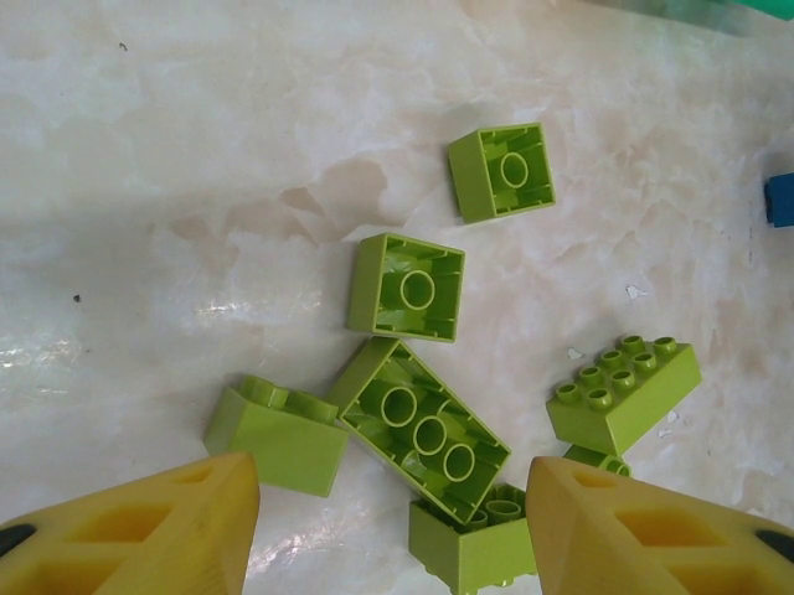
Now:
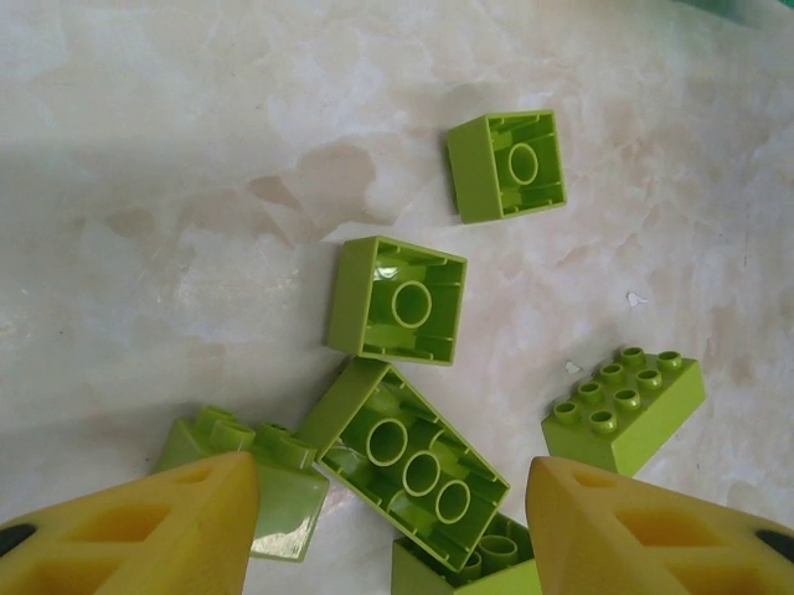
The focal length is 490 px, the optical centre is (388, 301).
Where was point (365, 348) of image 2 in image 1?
[377, 326]
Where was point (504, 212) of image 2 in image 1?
[497, 212]
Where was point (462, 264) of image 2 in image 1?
[460, 256]
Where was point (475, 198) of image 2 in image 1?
[472, 201]
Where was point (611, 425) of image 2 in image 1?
[605, 401]
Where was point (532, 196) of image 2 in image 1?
[525, 198]
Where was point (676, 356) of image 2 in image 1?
[671, 341]
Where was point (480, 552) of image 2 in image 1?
[486, 511]
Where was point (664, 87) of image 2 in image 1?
[656, 97]
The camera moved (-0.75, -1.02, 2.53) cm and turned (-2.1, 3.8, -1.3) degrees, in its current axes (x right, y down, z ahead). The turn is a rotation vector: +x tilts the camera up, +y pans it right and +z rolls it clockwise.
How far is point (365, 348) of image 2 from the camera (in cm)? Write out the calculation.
In image 1: (377, 326)
Lens distortion: small
Corrected for the turn = (377, 326) rotated by (2.1, -3.8, 1.3) degrees = (344, 307)
Disparity in y = 307 − 348 = -41 px
Pixels from centre = 307 − 301 = 6 px
Depth = (focal length × move down − pixels from centre × move ahead) ÷ disparity = (490 × (-1.02) − 6 × 2.53) ÷ (-41) = (-499.8 − 15.18) ÷ (-41) = -514.98 ÷ (-41) = 12.6 cm
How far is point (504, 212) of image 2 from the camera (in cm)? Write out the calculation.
In image 1: (497, 212)
Lens distortion: small
Corrected for the turn = (497, 212) rotated by (2.1, -3.8, 1.3) degrees = (466, 197)
Disparity in x = 466 − 504 = -38 px
Pixels from centre = 466 − 388 = 78 px
Depth = (focal length × move right − pixels from centre × move ahead) ÷ disparity = (490 × (-0.75) − 78 × 2.53) ÷ (-38) = (-367.5 − 197.34) ÷ (-38) = -564.84 ÷ (-38) = 14.9 cm
